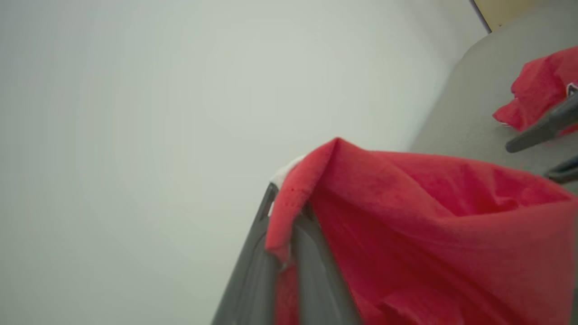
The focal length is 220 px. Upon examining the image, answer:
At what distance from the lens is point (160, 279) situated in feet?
1.148

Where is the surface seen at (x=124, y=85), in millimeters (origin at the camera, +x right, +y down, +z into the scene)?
(-278, -121, 364)

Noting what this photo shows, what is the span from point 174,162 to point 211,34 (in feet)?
0.904

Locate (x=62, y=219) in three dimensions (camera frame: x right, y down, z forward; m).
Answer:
(-0.330, 0.091, 0.303)

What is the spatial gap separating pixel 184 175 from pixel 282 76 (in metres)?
0.315

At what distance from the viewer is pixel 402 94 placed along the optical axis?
2.342ft

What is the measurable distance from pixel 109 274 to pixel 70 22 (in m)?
0.411

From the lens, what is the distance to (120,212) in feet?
1.116

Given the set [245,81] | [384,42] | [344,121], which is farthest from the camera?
[384,42]

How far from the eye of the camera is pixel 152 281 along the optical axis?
345 millimetres

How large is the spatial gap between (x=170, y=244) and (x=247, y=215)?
0.140 m

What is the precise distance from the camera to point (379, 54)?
70.7 cm

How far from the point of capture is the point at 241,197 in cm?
43.5

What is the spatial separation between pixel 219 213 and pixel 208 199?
0.112ft

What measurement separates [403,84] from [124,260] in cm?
85.4

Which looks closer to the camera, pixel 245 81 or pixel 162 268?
pixel 162 268

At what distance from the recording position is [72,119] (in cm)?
32.4

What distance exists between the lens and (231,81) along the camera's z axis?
0.458 metres

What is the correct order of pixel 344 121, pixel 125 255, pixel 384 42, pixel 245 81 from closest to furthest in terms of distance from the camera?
pixel 125 255, pixel 245 81, pixel 344 121, pixel 384 42

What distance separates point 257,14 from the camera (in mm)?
512

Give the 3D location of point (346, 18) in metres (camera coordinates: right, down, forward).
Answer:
(0.178, -0.431, 0.670)

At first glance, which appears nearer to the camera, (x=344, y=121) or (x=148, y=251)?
(x=148, y=251)

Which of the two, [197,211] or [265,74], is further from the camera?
[265,74]
